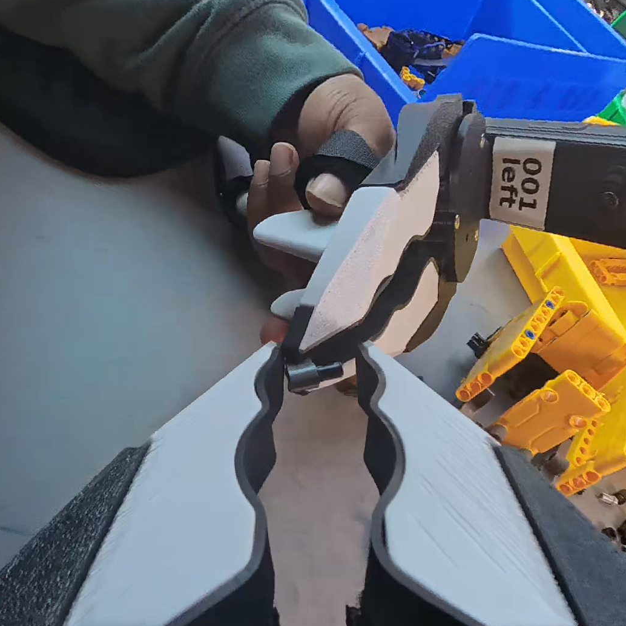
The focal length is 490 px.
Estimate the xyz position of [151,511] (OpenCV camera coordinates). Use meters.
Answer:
(-0.026, 0.033, 0.076)

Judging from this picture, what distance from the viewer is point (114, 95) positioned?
29.7 centimetres

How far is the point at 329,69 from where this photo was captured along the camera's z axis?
26.3 centimetres

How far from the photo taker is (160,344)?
0.753ft

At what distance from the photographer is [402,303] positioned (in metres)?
0.185

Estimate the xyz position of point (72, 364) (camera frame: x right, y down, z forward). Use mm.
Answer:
(-101, 25, 207)

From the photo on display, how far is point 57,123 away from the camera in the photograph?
27.5 centimetres

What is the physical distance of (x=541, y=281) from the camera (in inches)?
13.33

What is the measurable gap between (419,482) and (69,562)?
5.7cm

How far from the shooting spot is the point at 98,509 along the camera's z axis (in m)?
0.077

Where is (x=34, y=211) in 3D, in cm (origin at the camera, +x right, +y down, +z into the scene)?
(-13.4, -4.4, 25.2)

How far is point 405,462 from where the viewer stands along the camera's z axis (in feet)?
0.284

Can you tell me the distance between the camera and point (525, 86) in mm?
416
